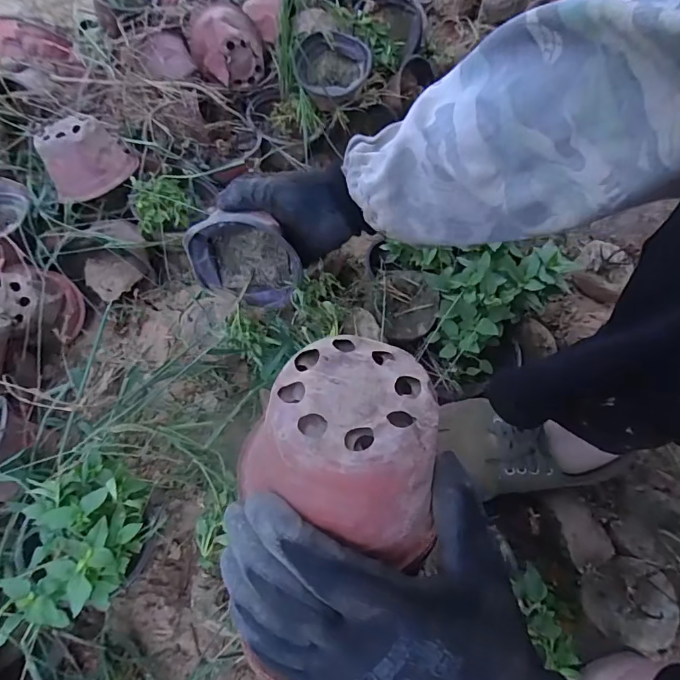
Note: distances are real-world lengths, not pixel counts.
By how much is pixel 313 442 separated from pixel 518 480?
0.962ft

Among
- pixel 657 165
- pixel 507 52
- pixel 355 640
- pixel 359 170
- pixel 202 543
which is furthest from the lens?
pixel 202 543

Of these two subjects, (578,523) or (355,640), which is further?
(578,523)

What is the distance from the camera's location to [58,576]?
347mm

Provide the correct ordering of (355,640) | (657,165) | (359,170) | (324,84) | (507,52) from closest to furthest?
(355,640), (657,165), (507,52), (359,170), (324,84)

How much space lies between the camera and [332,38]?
2.099ft

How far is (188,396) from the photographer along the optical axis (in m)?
0.539

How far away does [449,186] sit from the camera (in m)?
0.344

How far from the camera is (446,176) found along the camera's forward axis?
1.113 ft

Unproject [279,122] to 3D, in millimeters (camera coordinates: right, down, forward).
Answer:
(-87, -312, 672)

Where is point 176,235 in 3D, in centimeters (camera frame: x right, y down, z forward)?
(-20.3, -13.0, 58.1)

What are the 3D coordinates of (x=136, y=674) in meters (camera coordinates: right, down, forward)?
(-0.177, 0.291, 0.407)

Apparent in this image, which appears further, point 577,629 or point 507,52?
point 577,629

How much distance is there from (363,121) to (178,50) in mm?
301

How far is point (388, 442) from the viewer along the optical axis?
0.185 metres

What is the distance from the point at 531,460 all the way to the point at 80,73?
2.546 ft

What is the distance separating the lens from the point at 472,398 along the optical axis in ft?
1.542

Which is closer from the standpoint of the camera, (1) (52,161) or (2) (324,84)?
(1) (52,161)

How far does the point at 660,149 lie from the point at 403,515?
235 millimetres

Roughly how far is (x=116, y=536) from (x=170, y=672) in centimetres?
15.2

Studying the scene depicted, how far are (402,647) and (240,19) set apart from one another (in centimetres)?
78.5

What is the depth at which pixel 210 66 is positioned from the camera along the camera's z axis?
2.259 ft

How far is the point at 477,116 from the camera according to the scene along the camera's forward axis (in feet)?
1.033
